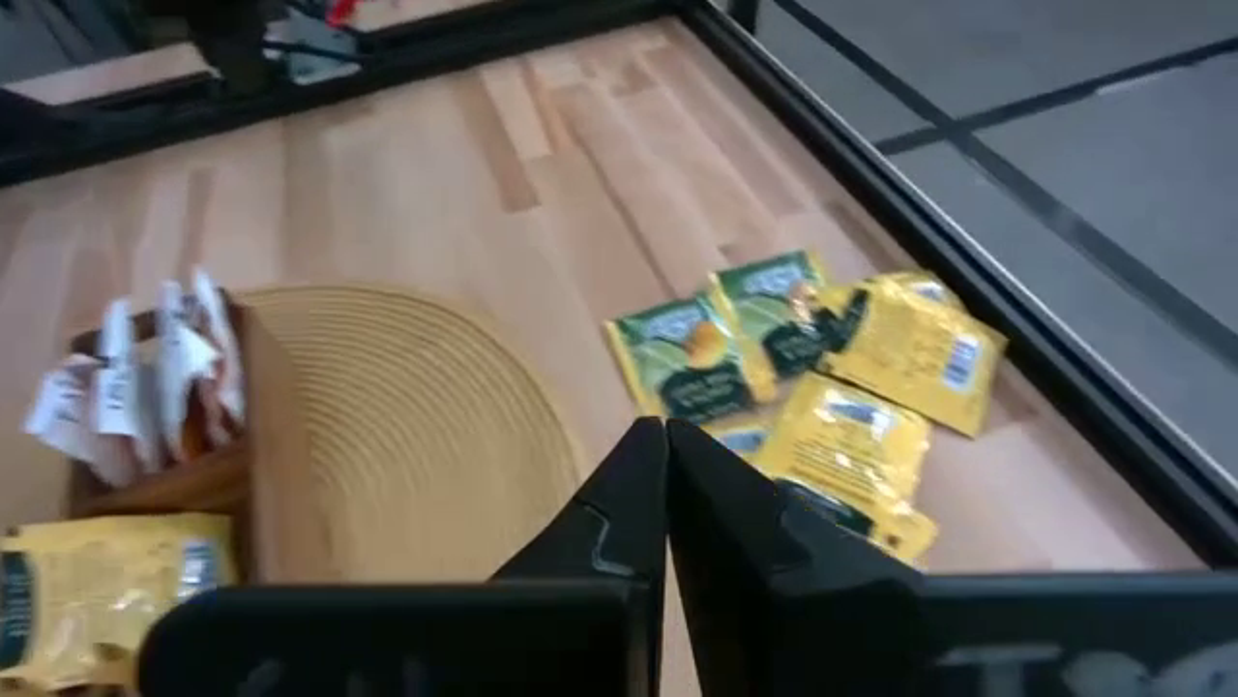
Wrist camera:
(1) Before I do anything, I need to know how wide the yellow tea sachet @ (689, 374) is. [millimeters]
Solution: Approx. 61 millimeters.
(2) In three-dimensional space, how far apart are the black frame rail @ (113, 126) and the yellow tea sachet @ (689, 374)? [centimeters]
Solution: Approx. 50.4 centimeters.
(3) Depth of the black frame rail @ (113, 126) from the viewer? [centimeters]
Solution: Approx. 49.1 centimeters.
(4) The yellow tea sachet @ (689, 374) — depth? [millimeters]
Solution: Approx. 316 millimeters.
